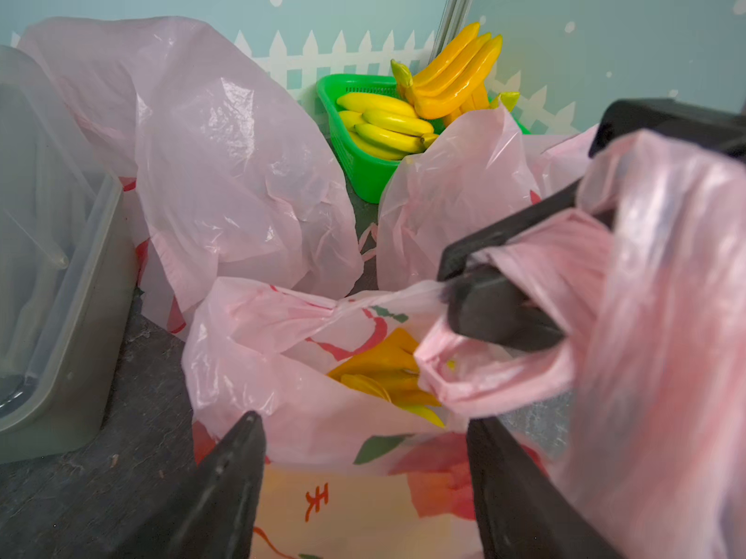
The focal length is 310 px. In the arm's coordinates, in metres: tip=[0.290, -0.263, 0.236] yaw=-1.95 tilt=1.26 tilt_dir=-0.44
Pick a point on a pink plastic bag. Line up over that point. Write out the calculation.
Pink plastic bag: at (188, 121)
Where the gripper would land: (319, 545)
Error right in the picture ~ -0.124 m
Error up in the picture ~ 0.194 m
Picture right, in the arm's axes = (cos(yaw), sin(yaw)) = (cos(-1.95), sin(-1.95)) = (-0.370, -0.929)
Picture up, in the arm's axes = (-sin(yaw), cos(yaw)) = (0.929, -0.370)
Move = error right * picture right + error up * picture up = -0.124 * (-0.370, -0.929) + 0.194 * (0.929, -0.370) = (0.226, 0.043) m
New position = tip + move = (0.290, -0.263) + (0.226, 0.043) = (0.516, -0.220) m
Distance to move = sqrt(0.226**2 + 0.043**2) = 0.230 m
Lined up before moving (within 0.02 m)? 0.230 >= 0.02, so no
